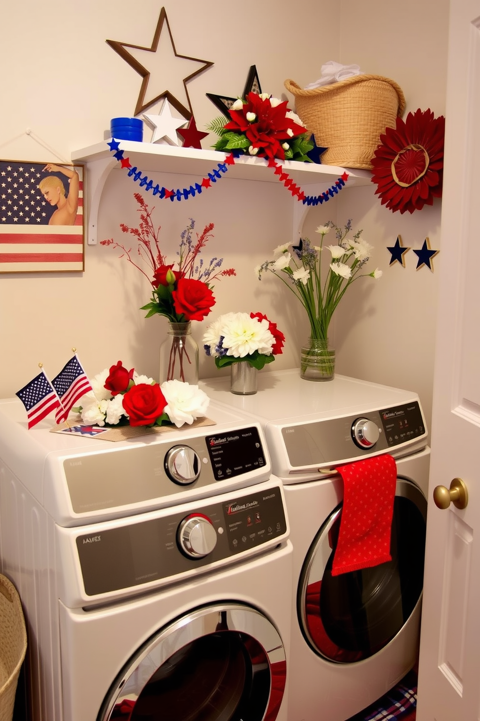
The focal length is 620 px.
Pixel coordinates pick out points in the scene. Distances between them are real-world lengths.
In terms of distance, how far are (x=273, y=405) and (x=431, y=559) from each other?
0.59m

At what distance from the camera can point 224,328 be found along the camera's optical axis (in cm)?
182

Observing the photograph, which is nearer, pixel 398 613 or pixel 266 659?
pixel 266 659

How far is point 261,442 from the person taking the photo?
1.52 meters

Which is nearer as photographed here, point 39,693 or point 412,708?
point 39,693

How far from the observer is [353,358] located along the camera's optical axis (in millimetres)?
2404

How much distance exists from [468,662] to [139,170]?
1.57m

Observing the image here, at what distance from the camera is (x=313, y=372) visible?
2.11 meters

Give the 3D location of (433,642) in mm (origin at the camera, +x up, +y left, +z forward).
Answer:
(-671, -461, 1484)

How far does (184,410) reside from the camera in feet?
4.71

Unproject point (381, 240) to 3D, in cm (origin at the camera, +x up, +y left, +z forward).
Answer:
(43, -50, 222)

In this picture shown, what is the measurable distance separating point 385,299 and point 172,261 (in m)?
0.78

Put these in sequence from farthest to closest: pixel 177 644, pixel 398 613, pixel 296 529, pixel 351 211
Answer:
pixel 351 211, pixel 398 613, pixel 296 529, pixel 177 644

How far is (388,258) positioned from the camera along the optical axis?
2.20 meters

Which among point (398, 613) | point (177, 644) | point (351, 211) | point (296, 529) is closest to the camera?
point (177, 644)

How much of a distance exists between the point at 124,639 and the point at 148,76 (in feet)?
5.04

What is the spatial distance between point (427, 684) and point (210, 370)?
3.74 feet

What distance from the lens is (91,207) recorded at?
180cm

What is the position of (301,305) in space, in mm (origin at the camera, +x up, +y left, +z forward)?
(210, -234, 2365)

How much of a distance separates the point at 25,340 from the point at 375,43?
155 centimetres

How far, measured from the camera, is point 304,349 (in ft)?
6.99

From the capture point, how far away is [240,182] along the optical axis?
7.01 feet

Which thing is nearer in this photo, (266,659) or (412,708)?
(266,659)
